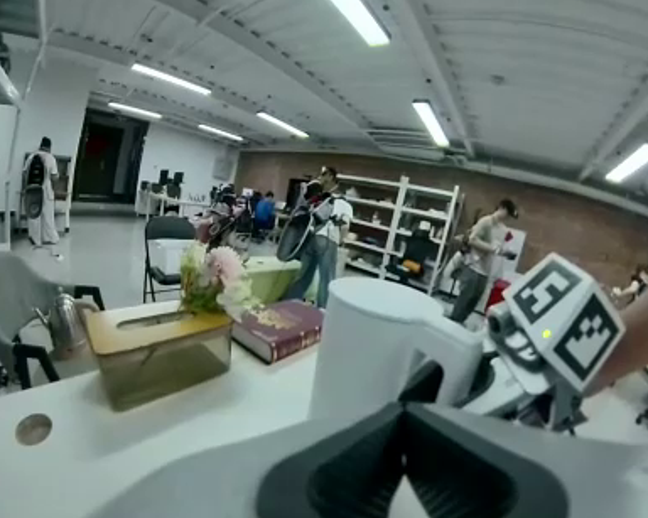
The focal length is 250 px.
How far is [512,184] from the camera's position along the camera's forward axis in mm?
3670

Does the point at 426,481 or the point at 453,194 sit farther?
the point at 453,194

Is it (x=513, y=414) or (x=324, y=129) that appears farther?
(x=324, y=129)

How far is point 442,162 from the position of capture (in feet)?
14.165

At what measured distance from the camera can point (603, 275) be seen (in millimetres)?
2677

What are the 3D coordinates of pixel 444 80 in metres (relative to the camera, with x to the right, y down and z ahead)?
(1.145, -1.931, 2.200)

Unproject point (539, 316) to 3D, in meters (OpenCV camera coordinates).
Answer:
(0.152, 0.040, 0.138)

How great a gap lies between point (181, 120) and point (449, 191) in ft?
19.754

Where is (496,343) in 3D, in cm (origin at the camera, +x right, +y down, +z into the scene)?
(15.2, 7.6, 18.5)

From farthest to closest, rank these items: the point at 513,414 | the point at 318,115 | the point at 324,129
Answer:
1. the point at 324,129
2. the point at 318,115
3. the point at 513,414

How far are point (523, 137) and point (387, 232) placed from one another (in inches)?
113.89

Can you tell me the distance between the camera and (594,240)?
2796 mm

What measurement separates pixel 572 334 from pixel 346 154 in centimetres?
589.2

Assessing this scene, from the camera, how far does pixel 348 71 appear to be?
3.004 metres

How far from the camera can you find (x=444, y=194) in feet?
13.225

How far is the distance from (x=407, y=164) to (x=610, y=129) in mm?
3522

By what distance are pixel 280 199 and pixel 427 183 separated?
11.281 ft

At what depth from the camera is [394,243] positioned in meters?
4.640

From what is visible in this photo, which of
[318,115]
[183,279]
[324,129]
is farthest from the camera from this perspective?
[324,129]

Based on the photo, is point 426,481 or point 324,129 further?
point 324,129

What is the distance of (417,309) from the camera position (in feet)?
0.801

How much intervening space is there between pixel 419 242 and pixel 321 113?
10.080ft

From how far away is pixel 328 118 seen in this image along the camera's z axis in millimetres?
4833
